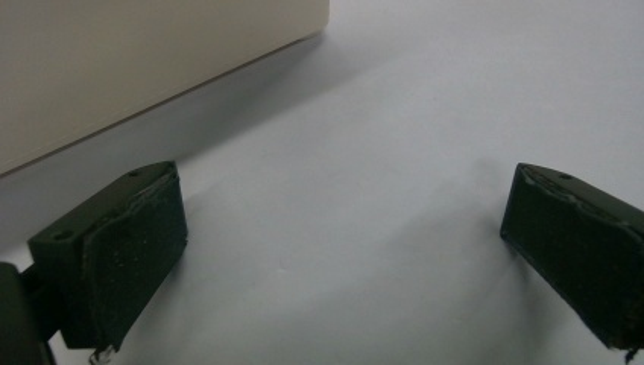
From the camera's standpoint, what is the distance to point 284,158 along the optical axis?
0.343 ft

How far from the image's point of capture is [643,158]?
10.9 centimetres

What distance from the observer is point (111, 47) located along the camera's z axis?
8.7 cm

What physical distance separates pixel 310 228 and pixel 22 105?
83 millimetres

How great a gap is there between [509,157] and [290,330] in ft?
0.285

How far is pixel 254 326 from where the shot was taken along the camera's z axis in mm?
85

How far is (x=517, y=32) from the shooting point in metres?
0.132

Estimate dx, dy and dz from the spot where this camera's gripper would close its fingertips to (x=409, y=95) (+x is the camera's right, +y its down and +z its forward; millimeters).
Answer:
(21, -39, 3)

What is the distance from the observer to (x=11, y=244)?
0.092 m

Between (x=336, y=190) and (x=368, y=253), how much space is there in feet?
0.069

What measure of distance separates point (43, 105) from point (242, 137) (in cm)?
5.3

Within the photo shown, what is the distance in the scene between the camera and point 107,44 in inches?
3.36

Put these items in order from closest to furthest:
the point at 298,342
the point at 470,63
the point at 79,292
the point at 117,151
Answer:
the point at 79,292, the point at 298,342, the point at 117,151, the point at 470,63

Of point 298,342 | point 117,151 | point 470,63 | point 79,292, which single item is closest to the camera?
point 79,292

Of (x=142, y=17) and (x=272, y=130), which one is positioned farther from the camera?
(x=272, y=130)

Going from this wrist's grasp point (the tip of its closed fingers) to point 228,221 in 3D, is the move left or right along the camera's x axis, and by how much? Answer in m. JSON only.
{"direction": "left", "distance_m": 0.037}

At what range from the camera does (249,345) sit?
3.25 inches

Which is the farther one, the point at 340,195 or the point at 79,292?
the point at 340,195

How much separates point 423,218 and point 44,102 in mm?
110

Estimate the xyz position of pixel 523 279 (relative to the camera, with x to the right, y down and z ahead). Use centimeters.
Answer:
(5.6, 2.7, 9.1)

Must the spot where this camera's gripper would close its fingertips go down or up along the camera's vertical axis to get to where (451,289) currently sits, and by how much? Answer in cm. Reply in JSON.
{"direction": "down", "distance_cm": 2.2}

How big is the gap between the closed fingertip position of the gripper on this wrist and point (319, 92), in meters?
0.041

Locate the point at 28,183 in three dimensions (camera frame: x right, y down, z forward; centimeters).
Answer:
(-8.9, 0.0, 9.9)

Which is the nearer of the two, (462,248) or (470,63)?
(462,248)

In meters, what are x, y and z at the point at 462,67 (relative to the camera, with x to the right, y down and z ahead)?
(0.053, -0.043, 0.123)

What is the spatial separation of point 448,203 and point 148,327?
0.089 m

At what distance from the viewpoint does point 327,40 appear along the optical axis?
0.126 meters
